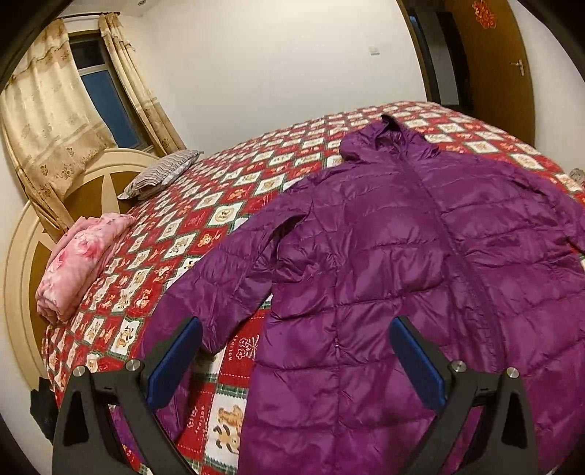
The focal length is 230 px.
far object point <456, 127> vs point <367, 92> - point <367, 92>
Euclidean distance point <343, 365> to point <301, 428> - 2.6 in
point <151, 232> depth (from camera) - 25.3 in
point <151, 232>–point <411, 368> distance - 30.8 in
